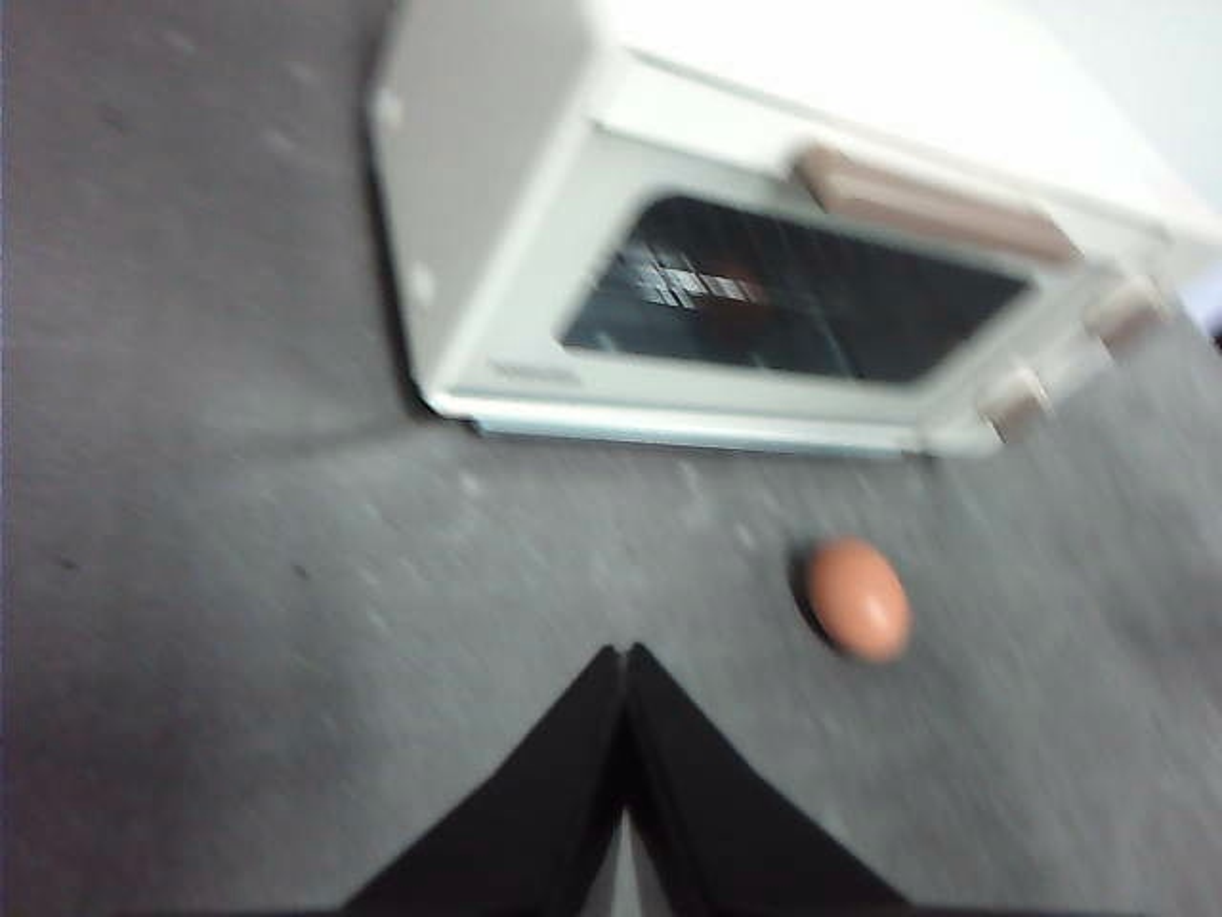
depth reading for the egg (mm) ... 415
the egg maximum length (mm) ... 63
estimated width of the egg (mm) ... 44
